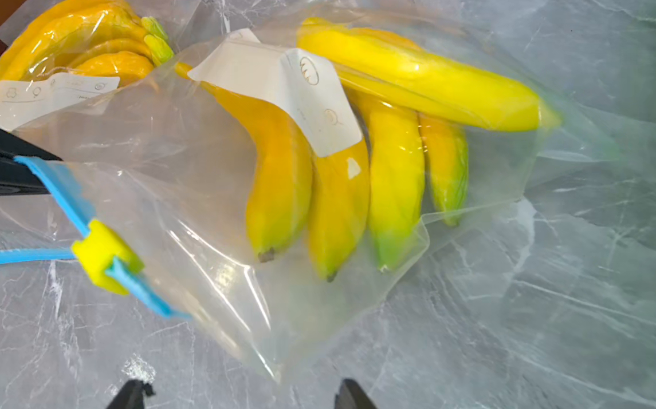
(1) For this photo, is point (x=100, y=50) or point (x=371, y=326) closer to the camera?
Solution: point (x=371, y=326)
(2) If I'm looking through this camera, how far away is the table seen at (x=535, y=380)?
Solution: ~23.0 cm
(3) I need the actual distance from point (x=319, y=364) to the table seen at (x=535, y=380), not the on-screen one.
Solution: ~10.9 cm
